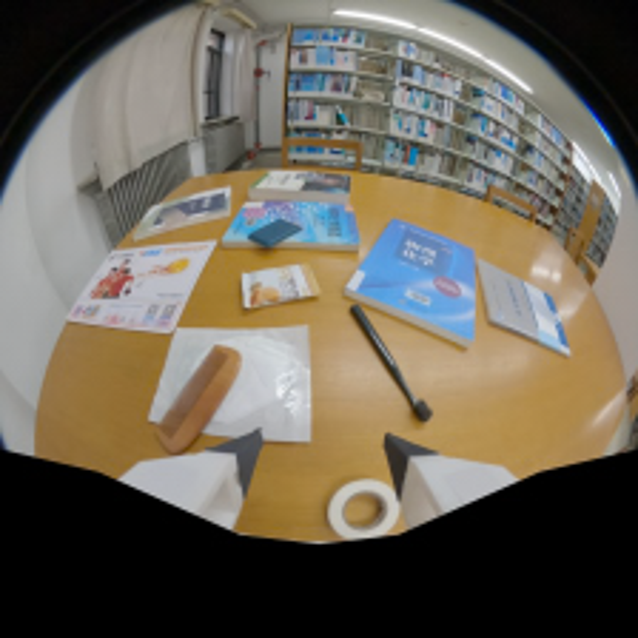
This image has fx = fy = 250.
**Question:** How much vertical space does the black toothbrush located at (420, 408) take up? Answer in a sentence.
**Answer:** Its top is 1.6 centimeters up.

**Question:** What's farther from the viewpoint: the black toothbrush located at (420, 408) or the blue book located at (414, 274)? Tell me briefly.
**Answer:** Probably the blue book.

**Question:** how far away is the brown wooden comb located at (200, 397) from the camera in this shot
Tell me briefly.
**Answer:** Roughly 23.5 centimeters from the viewpoint.

